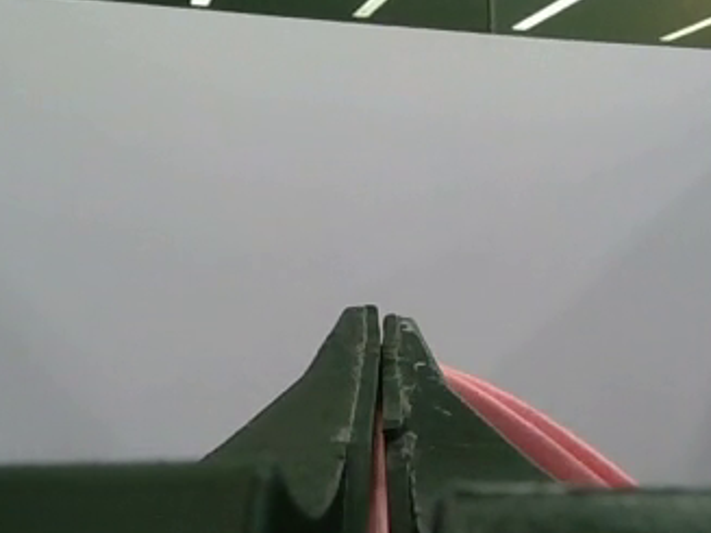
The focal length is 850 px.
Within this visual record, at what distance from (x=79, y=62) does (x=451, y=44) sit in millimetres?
399

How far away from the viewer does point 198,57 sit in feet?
2.861

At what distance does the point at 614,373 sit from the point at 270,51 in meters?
0.542

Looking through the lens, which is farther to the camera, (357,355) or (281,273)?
(281,273)

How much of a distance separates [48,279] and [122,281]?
6.8cm

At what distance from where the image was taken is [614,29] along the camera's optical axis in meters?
4.089

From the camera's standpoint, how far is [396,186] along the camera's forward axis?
36.45 inches

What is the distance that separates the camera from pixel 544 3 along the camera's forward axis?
381.2 centimetres

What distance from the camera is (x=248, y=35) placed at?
0.886m

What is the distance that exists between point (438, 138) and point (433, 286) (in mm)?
165

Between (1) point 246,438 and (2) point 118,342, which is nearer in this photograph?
(1) point 246,438

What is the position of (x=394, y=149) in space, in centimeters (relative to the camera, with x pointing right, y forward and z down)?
(4.4, 92.7, -12.9)

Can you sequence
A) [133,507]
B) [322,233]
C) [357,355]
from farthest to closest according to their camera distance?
[322,233]
[357,355]
[133,507]

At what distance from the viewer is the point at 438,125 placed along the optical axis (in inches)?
37.03

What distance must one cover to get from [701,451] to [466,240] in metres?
0.404

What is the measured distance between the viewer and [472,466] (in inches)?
3.27

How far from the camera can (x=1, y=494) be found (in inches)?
1.37

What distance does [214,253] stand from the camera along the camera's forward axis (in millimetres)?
871

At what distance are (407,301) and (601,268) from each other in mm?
245

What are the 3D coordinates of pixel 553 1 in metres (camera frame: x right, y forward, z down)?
(0.908, 3.790, -1.217)

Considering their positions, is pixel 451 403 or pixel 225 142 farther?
pixel 225 142

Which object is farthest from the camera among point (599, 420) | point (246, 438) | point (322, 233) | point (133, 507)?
point (599, 420)

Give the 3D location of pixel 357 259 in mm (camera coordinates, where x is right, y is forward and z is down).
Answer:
(3, 913, -8)
